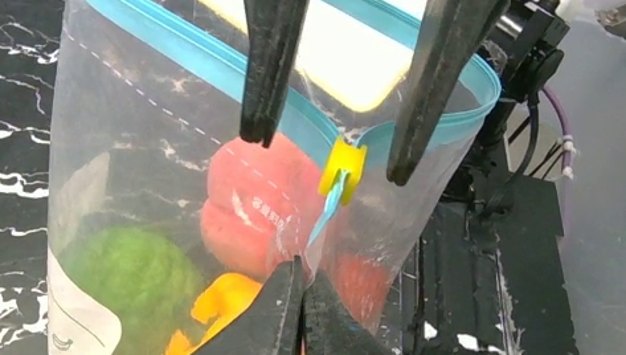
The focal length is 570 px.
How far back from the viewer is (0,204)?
42.0 centimetres

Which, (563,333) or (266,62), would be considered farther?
(563,333)

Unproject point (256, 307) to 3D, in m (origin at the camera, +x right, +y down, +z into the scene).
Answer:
(-0.011, 0.026, 0.111)

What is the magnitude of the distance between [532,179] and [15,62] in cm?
48.6

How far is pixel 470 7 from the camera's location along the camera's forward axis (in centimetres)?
12.6

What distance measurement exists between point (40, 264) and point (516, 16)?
39.5 centimetres

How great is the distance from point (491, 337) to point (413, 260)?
0.268 ft

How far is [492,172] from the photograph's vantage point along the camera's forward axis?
20.44 inches

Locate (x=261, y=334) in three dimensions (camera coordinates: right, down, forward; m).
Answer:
(-0.009, 0.027, 0.097)

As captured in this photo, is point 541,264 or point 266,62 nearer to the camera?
point 266,62

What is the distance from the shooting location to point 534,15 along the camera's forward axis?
431 millimetres

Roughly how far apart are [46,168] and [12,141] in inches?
1.68

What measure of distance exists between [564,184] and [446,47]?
0.456 meters

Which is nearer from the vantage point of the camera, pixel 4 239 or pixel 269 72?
pixel 269 72

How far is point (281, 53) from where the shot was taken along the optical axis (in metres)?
0.130

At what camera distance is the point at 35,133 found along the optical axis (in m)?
0.470

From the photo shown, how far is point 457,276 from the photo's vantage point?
447mm

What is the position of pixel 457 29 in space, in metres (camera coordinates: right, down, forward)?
(0.032, -0.032, 0.127)

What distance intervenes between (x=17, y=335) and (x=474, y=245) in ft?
1.127

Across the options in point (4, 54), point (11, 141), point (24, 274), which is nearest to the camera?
point (24, 274)

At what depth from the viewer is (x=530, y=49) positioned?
441 mm

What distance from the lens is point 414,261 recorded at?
0.449 m

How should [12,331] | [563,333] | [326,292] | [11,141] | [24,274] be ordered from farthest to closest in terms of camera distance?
[11,141] > [563,333] > [24,274] > [12,331] > [326,292]
